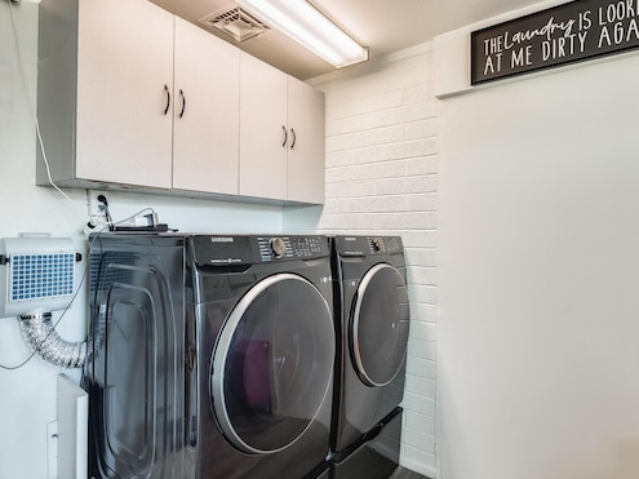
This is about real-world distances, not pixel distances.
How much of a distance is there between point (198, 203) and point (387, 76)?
1449mm

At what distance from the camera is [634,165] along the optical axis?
165 centimetres

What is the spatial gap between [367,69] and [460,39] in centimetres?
60

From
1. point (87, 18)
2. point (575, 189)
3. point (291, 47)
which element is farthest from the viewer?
point (291, 47)

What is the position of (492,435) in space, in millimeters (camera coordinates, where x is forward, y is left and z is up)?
(1970, -934, -1061)

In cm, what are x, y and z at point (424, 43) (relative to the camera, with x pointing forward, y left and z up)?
(219, -62, 117)

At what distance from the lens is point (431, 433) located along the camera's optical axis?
2148 mm

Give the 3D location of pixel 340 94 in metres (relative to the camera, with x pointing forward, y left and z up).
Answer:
(2.56, -0.14, 1.01)

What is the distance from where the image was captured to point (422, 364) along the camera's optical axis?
7.19 feet

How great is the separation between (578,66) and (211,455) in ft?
7.42

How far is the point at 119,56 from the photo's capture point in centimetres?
146

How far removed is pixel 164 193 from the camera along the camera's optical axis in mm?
1951

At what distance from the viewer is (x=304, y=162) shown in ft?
7.97

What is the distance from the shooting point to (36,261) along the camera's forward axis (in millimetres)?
1485

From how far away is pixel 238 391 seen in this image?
1155 millimetres

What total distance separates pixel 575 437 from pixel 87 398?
2.25 meters

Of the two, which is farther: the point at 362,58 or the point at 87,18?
the point at 362,58

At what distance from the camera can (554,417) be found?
1812 mm

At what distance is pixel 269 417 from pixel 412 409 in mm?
1279

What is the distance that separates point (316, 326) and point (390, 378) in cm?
78

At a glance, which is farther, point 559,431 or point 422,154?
point 422,154

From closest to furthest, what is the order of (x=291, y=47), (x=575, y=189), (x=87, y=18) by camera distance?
(x=87, y=18) → (x=575, y=189) → (x=291, y=47)

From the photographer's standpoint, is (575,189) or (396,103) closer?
(575,189)
